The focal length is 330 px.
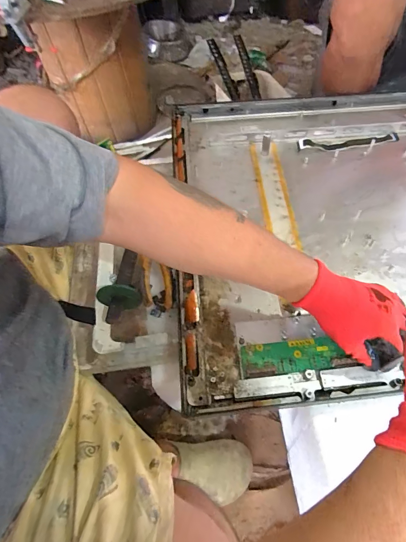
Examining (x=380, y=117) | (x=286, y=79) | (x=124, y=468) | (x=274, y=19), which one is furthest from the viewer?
(x=274, y=19)

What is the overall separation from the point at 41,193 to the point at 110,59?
82.9 centimetres

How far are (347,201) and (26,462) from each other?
57.5 cm

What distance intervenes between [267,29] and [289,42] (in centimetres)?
12.1

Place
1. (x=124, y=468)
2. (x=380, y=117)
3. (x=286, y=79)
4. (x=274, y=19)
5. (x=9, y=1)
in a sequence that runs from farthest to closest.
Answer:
(x=274, y=19) > (x=286, y=79) > (x=380, y=117) > (x=9, y=1) > (x=124, y=468)

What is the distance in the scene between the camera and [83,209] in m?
0.296

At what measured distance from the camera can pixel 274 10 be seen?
1742 mm

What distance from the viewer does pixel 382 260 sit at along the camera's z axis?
20.18 inches

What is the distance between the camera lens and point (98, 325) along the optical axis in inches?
20.46

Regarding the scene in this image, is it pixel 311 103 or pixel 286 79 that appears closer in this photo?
pixel 311 103

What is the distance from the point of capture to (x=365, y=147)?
643 millimetres

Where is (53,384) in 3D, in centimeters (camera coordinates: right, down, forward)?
(-14.9, 11.5, 35.6)

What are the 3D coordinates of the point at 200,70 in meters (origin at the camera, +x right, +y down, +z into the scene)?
(-0.003, -0.769, 1.291)

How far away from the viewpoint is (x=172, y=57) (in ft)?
4.501

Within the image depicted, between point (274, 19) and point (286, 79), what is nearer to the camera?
point (286, 79)

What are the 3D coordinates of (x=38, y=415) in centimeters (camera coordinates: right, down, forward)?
(-14.7, 13.1, 31.9)

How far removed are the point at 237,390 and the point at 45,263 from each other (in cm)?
33.4

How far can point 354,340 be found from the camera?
0.379 m

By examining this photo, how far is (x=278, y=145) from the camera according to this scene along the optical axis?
664 mm

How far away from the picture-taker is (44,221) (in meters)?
0.281

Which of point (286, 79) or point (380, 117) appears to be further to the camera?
point (286, 79)

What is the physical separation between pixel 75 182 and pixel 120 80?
856 millimetres

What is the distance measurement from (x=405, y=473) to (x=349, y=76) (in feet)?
2.341
